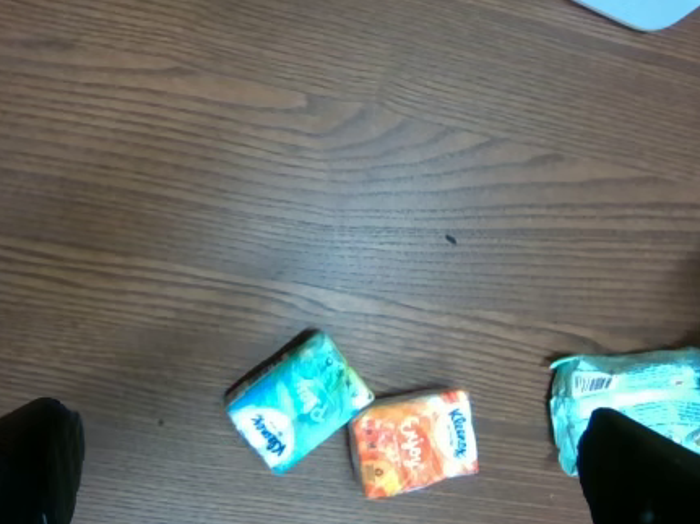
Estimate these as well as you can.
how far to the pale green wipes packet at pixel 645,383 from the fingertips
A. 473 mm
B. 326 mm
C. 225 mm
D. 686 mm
B

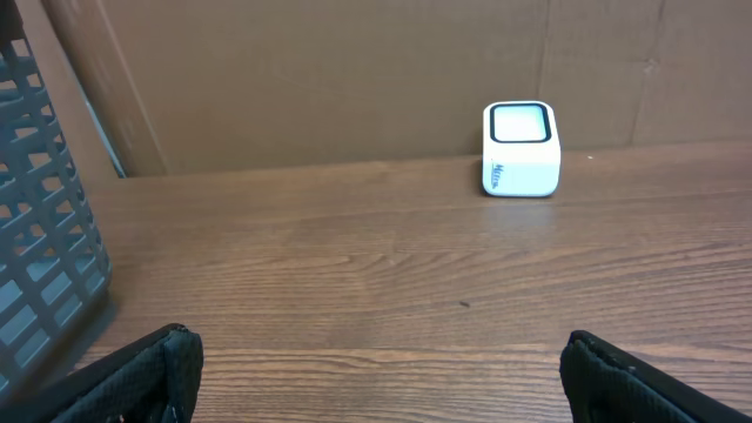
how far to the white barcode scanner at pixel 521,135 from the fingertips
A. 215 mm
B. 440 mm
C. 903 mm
B

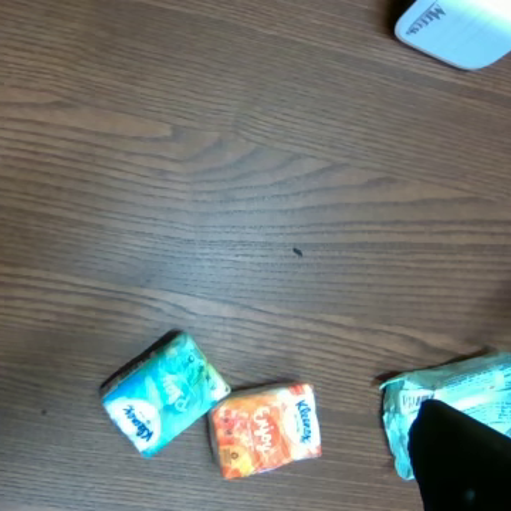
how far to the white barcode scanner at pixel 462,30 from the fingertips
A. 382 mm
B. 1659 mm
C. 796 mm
A

